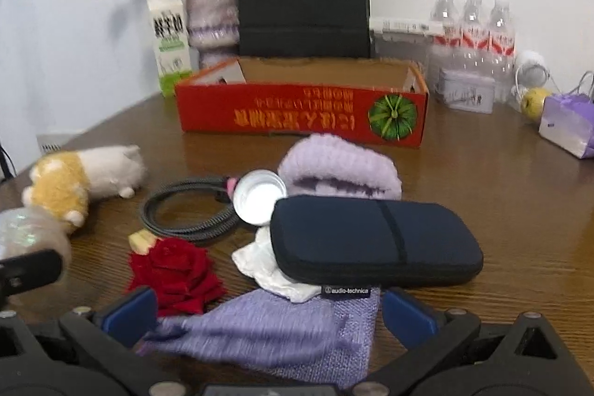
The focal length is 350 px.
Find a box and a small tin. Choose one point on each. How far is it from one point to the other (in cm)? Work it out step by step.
Box: at (359, 100), depth ≈ 38.0 cm
Small tin: at (258, 190), depth ≈ 26.7 cm
Gap across the image ≈ 15.8 cm
Depth gap = 38.0 - 26.7 = 11.3 cm
Total distance = √(gap across the image² + depth gap²) = √(15.8² + 11.3²) = 19.4 cm
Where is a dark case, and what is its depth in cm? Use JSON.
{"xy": [325, 241], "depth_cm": 19.6}
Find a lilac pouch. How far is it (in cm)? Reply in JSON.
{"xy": [561, 117], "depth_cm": 38.1}
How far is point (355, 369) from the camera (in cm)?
15.7
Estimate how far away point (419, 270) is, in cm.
18.8
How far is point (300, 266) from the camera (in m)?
0.186
